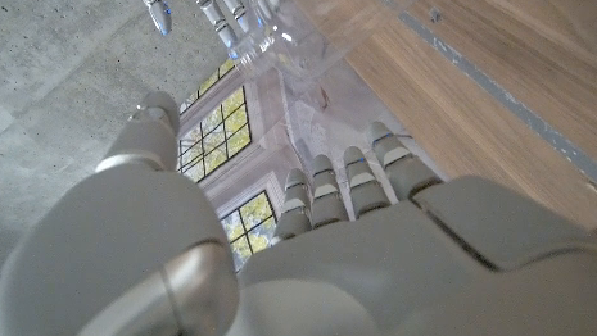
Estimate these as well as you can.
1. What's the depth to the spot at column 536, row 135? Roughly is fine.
The depth is 25 cm.
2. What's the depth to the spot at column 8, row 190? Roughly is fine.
The depth is 90 cm.
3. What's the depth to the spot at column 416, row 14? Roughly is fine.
The depth is 29 cm.
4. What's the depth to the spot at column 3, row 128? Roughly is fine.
The depth is 76 cm.
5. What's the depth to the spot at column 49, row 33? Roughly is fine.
The depth is 65 cm.
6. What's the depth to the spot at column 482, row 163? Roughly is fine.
The depth is 36 cm.
